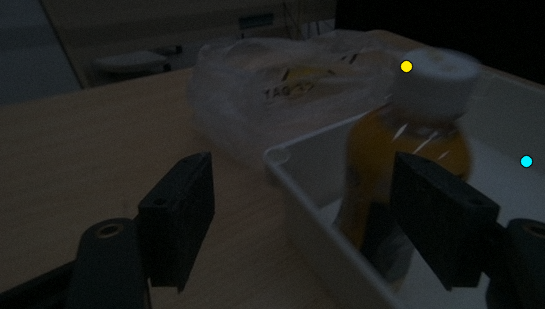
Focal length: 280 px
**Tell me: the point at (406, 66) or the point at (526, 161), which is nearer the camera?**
point at (406, 66)

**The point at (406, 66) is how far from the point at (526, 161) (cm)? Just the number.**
28.7

